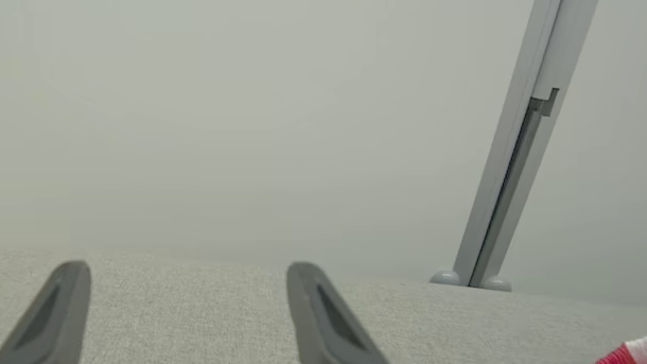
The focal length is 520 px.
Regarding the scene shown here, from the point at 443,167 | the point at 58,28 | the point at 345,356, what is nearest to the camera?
the point at 345,356

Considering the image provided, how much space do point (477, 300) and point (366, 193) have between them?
31.0 cm

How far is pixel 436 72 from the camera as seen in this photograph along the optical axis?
702 millimetres

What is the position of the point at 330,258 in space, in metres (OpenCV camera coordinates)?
(0.009, 0.112, 0.770)

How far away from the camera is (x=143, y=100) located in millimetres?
679

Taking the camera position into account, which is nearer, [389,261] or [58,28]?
[58,28]

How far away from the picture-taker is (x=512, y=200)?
0.770 m

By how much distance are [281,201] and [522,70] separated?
1.092ft

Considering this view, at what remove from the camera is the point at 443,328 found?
39.4 centimetres

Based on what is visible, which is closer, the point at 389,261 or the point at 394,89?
the point at 394,89

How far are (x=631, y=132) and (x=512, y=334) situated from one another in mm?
455

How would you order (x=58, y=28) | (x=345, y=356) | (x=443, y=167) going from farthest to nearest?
(x=443, y=167), (x=58, y=28), (x=345, y=356)

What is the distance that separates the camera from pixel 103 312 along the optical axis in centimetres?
34.0

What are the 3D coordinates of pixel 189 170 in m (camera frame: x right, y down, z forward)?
(-0.186, -0.017, 0.715)

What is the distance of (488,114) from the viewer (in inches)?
28.56

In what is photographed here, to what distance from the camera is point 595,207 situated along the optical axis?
2.564 ft

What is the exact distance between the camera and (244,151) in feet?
2.340

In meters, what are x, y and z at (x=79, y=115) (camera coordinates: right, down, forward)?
(-0.331, -0.095, 0.676)

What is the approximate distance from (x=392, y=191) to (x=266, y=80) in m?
0.227

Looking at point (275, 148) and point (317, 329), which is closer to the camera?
point (317, 329)

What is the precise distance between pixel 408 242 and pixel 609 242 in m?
0.266

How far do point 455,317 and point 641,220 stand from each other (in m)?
0.493

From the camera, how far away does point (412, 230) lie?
30.26 inches
